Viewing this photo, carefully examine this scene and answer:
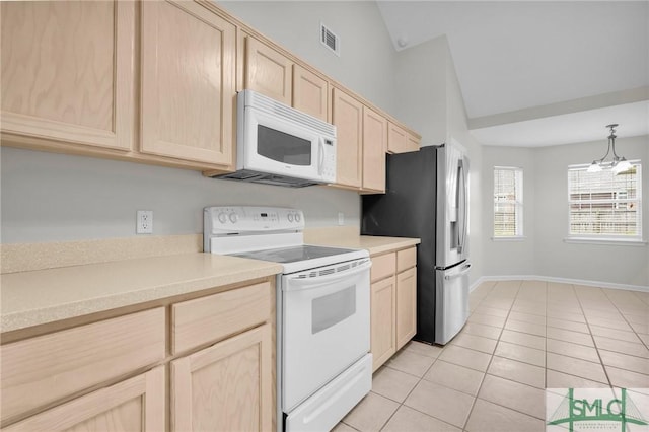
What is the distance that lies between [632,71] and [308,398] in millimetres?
4853

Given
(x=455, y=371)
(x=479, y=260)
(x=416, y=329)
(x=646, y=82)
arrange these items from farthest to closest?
(x=479, y=260) → (x=646, y=82) → (x=416, y=329) → (x=455, y=371)

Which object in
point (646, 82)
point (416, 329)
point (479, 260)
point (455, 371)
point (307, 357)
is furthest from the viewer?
point (479, 260)

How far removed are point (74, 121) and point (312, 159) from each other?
48.2 inches

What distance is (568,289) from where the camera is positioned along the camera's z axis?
190 inches

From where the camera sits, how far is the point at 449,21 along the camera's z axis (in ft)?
11.9

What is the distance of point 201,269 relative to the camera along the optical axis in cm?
122

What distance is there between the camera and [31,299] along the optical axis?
2.56 ft

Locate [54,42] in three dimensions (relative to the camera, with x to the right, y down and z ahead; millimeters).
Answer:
(-894, -575, 1003)

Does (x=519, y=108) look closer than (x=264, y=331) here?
No

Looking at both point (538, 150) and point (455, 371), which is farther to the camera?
point (538, 150)

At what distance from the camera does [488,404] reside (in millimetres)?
1873

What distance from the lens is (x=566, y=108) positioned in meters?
3.95

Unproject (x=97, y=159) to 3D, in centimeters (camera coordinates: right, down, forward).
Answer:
(-101, -25, 135)

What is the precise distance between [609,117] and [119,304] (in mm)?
5561

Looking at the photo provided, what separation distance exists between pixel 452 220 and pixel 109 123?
2621 millimetres

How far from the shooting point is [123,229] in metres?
1.42

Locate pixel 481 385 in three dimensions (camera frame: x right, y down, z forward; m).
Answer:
(1.07, 1.16, 2.07)

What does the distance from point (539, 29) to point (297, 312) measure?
166 inches

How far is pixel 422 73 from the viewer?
389 cm

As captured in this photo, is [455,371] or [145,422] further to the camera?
[455,371]

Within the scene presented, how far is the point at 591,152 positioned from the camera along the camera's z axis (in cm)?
510

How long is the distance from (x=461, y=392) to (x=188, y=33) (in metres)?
2.58
